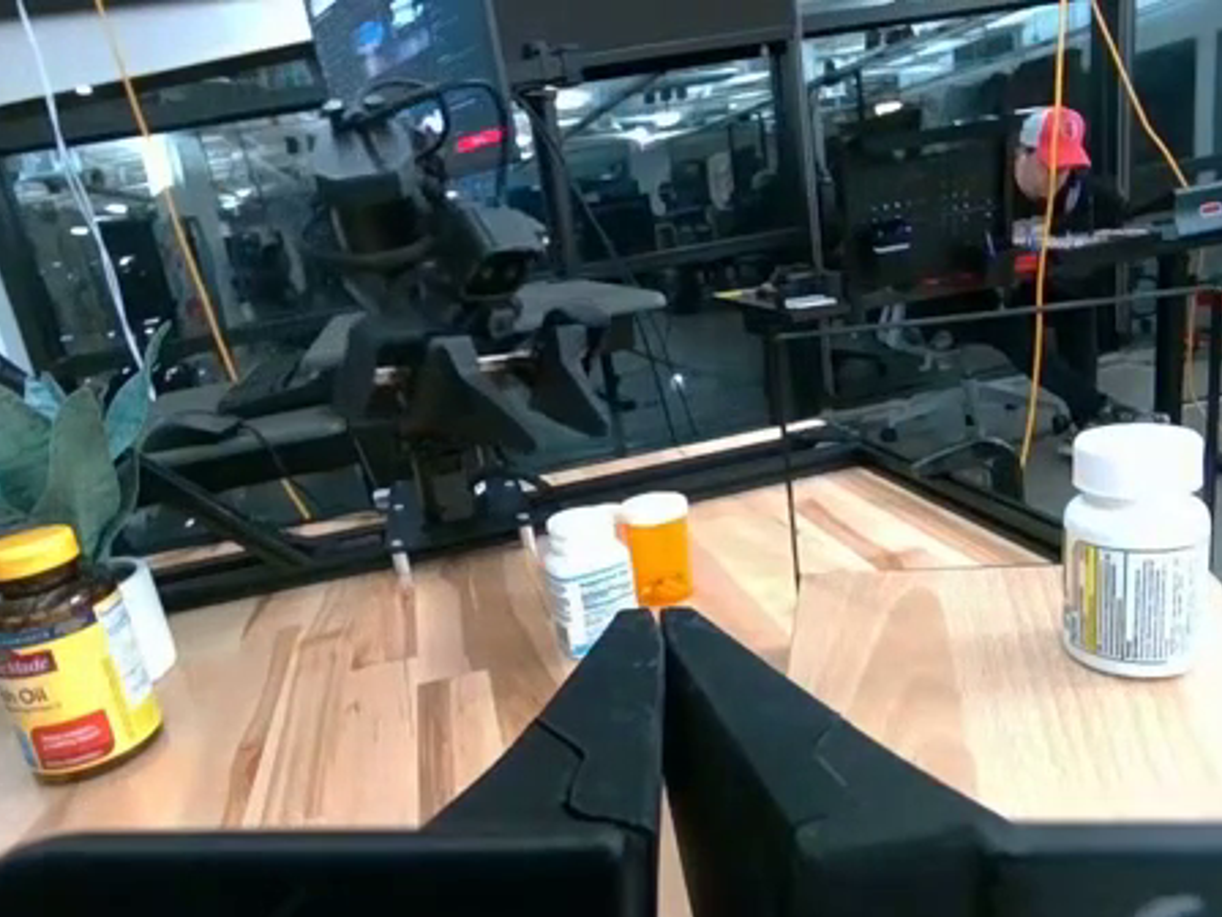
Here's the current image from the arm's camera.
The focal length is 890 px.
**Question:** After rotating the image 360 degrees, does the yellow cap at (36, 549) appear to the left of the white bottle at (1133, 517)?
**Answer:** yes

**Question:** From the camera's view, a person staring at the white bottle at (1133, 517) hears 'look at the yellow cap at (36, 549)'. Which way do they turn, right or left?
**Answer:** left

